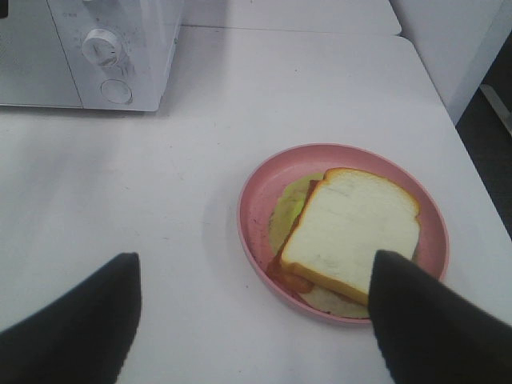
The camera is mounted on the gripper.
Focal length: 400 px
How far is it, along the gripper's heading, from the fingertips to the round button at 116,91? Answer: Still 39.2 cm.
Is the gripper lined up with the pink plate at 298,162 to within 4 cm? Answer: No
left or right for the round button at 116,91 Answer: It's left for the round button at 116,91.
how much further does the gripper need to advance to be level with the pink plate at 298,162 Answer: It's 33.4 cm.
